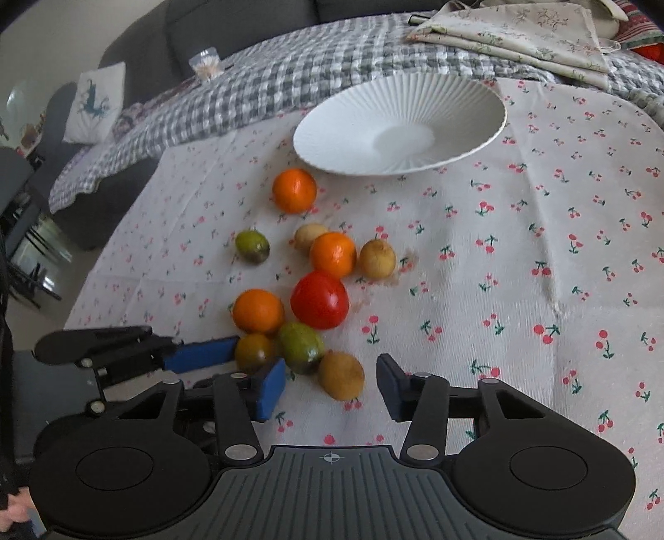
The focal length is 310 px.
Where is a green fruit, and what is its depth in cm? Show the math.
Pixel: (303, 349)
Opposite edges: (298, 322), (306, 374)
Apparent size = sqrt((306 - 298)**2 + (374 - 322)**2) = 53 px
True size ~ 3.3 cm
Distance = focal length * true size / apparent size = 310 * 3.3 / 53 = 19.3 cm
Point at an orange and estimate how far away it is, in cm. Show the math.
Pixel: (294, 188)
Opposite edges: (272, 190), (316, 190)
Apparent size = 316 - 272 = 44 px
True size ~ 4.0 cm
Distance = focal length * true size / apparent size = 310 * 4.0 / 44 = 28.2 cm
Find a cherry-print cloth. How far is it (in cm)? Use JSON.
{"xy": [529, 248], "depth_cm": 18.6}
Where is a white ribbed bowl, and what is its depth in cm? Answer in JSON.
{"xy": [397, 124], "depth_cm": 31.0}
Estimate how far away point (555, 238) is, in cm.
18.2
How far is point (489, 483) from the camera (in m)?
0.044
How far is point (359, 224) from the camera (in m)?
0.252
